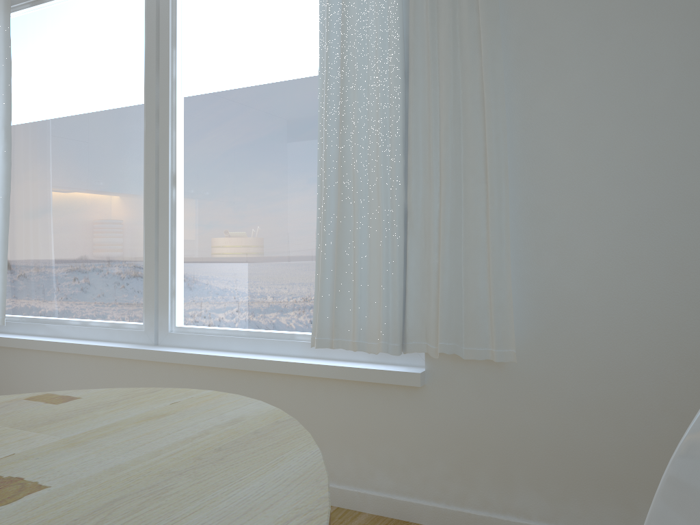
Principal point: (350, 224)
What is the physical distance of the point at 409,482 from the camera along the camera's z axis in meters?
2.20

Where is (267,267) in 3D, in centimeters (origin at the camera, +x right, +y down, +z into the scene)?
(-36, 19, 263)

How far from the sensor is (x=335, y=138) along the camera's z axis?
2335mm

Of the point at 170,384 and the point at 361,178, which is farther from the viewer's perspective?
the point at 170,384

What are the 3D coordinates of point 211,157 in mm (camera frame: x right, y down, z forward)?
(-639, -308, 2792)

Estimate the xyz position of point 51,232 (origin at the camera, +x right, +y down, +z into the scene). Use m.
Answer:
(-1.62, 0.04, 3.28)

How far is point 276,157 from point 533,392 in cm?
140

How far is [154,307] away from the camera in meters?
2.88

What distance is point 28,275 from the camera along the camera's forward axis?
132 inches

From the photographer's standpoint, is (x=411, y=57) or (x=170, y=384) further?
(x=170, y=384)

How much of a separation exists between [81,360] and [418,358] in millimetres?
1759

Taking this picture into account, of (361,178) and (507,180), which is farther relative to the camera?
(361,178)

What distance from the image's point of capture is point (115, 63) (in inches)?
122

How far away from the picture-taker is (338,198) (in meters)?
2.32

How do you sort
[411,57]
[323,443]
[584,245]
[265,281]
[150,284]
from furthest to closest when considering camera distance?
[150,284], [265,281], [323,443], [411,57], [584,245]

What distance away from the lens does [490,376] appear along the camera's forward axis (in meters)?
2.08

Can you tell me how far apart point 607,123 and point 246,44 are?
159 centimetres

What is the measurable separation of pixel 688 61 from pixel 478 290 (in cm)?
95

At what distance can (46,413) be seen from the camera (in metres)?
0.95

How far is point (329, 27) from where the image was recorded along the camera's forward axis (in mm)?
2343

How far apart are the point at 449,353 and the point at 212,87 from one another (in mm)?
1644

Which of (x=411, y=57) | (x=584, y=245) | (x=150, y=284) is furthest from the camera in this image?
(x=150, y=284)

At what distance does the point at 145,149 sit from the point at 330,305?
4.38 ft
